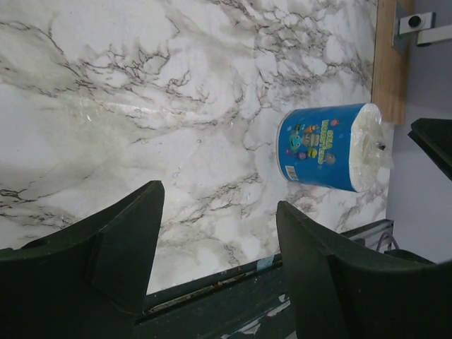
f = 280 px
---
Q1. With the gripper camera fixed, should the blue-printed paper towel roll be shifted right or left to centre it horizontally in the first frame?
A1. left

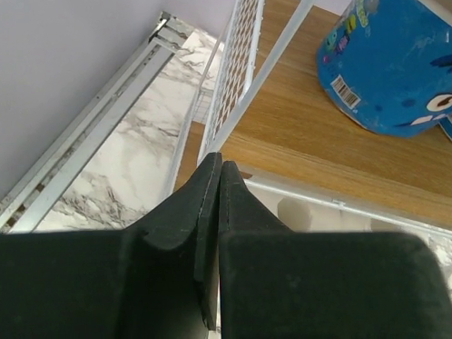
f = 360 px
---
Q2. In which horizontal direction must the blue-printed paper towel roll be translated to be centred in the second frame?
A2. left

